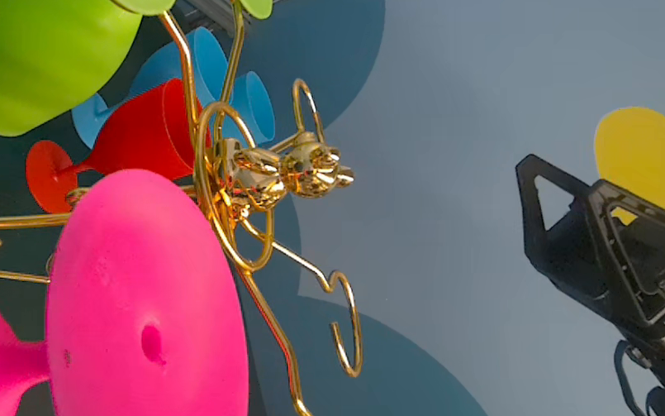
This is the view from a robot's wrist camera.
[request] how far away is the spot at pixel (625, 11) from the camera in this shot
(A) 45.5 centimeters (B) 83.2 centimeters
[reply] (B) 83.2 centimeters
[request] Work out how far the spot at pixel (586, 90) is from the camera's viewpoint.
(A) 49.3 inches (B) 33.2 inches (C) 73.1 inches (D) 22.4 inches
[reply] (B) 33.2 inches
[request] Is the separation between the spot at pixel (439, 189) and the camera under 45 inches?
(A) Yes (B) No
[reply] (A) Yes
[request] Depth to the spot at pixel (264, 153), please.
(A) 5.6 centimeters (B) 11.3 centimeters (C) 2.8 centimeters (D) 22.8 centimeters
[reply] (D) 22.8 centimeters
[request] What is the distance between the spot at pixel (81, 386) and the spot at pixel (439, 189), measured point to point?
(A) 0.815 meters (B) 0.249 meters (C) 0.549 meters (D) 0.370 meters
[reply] (A) 0.815 meters
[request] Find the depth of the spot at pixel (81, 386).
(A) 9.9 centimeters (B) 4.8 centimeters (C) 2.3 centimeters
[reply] (A) 9.9 centimeters
